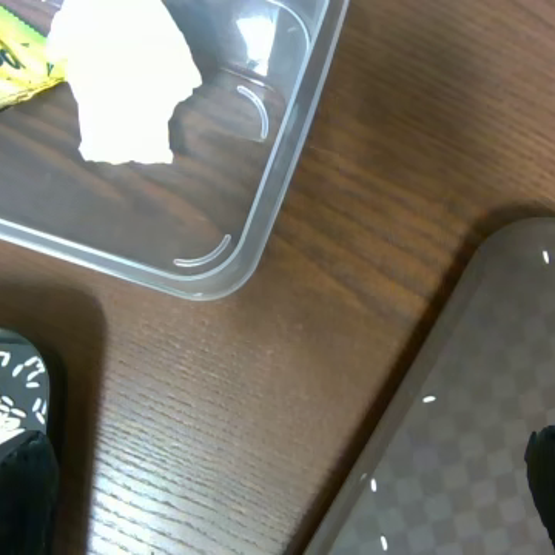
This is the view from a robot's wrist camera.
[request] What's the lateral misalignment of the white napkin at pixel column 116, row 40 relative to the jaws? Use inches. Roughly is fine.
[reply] About 3 inches to the left, I think.
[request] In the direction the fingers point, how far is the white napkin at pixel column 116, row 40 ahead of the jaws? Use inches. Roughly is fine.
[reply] That'd be 7 inches.
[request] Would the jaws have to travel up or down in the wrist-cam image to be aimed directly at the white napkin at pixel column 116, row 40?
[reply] Looks like up.
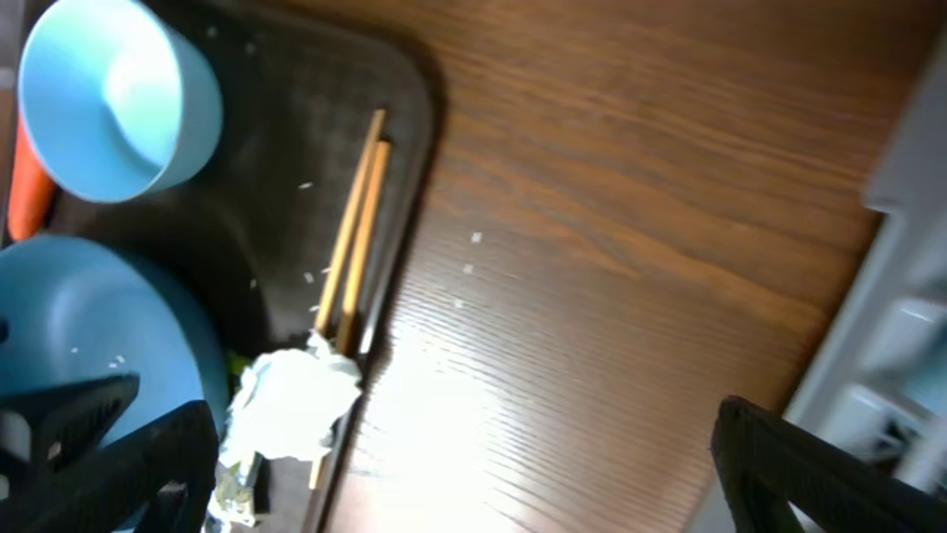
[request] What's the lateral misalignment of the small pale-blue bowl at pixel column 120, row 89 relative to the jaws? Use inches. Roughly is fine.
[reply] About 9 inches to the left, I think.
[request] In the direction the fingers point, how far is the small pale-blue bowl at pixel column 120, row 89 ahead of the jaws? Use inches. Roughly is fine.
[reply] That'd be 11 inches.
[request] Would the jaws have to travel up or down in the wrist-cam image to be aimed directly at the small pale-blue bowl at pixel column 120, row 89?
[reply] Looks like up.
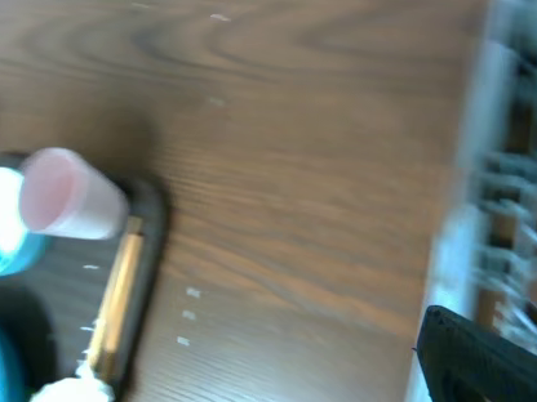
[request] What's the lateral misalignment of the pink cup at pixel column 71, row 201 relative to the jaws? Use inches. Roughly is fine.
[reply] About 5 inches to the left, I think.
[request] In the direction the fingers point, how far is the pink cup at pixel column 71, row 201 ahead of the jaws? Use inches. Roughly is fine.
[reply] That'd be 10 inches.
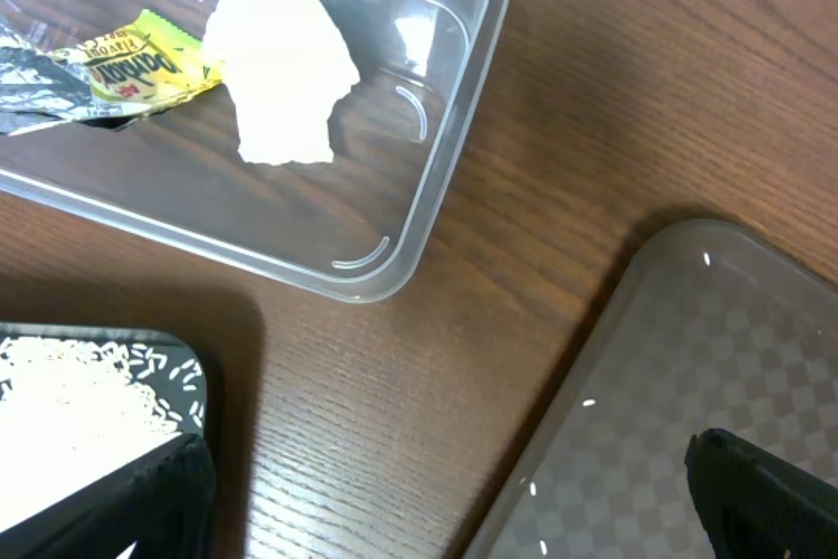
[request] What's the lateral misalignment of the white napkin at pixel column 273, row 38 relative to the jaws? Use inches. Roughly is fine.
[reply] About 3 inches to the left, I think.
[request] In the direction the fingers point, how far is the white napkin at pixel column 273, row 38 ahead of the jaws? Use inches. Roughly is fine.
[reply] That'd be 7 inches.
